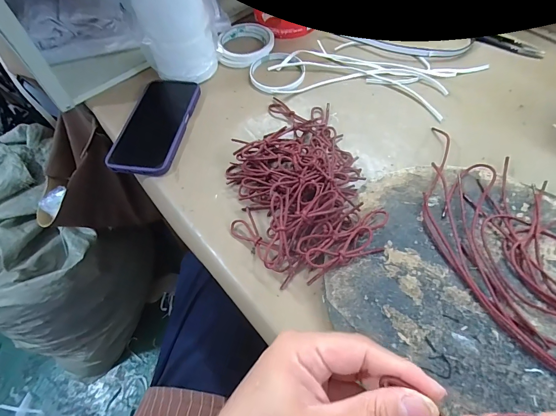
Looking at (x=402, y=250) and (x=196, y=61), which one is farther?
(x=196, y=61)

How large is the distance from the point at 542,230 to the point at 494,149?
0.118m

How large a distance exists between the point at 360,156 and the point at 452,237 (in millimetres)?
141

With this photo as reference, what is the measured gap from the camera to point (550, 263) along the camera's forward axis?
310 millimetres

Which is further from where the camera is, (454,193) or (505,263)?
(454,193)

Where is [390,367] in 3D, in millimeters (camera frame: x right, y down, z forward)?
(55, 79, 163)

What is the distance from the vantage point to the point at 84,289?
2.344 feet

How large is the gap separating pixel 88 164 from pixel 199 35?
0.276 meters

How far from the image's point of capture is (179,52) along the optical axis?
0.434m

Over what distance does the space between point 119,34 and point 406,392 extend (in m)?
0.562

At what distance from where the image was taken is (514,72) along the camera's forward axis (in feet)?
1.492

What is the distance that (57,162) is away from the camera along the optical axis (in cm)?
60.5

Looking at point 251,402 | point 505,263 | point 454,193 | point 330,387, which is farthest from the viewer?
point 454,193

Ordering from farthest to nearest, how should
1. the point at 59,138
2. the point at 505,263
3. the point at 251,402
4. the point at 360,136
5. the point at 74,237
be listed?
1. the point at 74,237
2. the point at 59,138
3. the point at 360,136
4. the point at 505,263
5. the point at 251,402

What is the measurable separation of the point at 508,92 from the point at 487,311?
12.38 inches

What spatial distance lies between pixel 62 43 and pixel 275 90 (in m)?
0.325

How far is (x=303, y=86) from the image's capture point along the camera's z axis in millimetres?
470

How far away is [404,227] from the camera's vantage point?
13.25 inches

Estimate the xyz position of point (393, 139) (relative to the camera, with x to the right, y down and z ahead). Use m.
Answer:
(0.145, -0.087, 0.416)

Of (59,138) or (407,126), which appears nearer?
(407,126)

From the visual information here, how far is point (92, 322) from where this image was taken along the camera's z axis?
0.803 metres

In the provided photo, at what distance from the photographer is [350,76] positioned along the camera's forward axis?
18.47 inches

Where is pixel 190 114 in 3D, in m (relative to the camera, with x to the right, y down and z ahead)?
(-0.118, -0.126, 0.447)
